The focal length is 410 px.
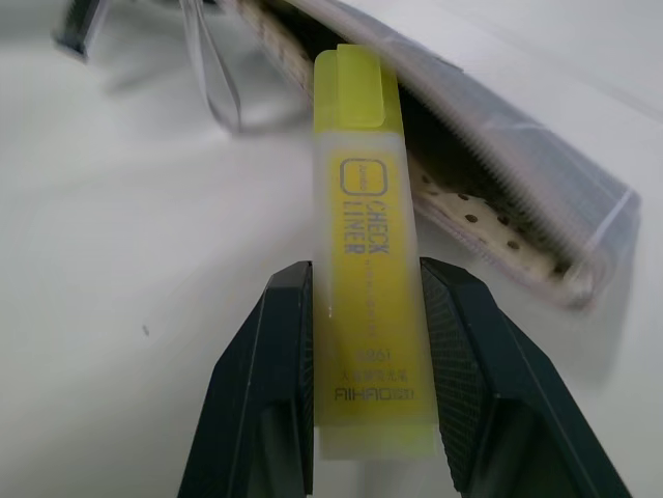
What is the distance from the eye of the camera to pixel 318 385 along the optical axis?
78 millimetres

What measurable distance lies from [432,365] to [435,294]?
1.4cm

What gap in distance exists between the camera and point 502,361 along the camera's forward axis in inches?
2.43

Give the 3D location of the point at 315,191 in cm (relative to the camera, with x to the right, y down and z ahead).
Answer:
(-0.3, -1.4, 9.9)

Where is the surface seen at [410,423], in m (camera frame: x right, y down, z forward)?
(0.016, 0.033, 0.077)

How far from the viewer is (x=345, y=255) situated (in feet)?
0.294

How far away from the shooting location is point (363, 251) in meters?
0.090

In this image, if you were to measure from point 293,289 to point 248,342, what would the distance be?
0.053 ft

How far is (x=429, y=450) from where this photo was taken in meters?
0.077

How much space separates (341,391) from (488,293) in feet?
0.109

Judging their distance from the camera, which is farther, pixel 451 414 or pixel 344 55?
pixel 344 55

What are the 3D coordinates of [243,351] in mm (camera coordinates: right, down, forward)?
(-13, 17, 66)

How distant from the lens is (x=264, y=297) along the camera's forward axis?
78 millimetres

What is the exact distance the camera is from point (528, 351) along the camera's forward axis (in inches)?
2.51

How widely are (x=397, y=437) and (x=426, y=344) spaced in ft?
0.060

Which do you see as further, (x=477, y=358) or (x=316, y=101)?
(x=316, y=101)

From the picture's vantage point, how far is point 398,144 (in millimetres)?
104

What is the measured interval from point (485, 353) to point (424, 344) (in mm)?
20

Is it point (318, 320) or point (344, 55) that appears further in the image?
point (344, 55)

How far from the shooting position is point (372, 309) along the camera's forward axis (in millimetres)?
84
